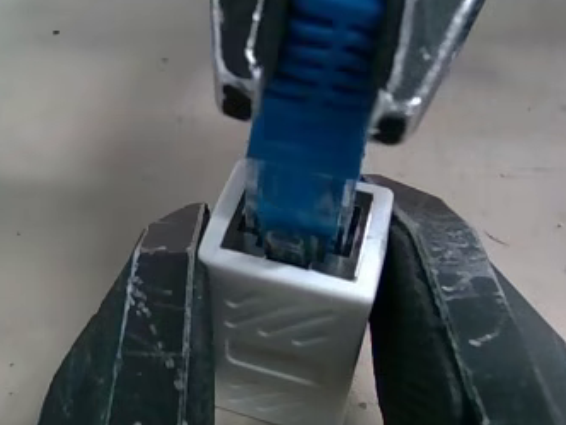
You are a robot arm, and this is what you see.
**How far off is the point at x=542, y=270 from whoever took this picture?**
11.3 centimeters

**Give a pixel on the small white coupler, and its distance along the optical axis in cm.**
x=290, y=325, 8.0 centimeters

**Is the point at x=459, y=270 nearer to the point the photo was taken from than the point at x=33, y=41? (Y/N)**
Y

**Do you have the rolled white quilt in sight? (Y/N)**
N

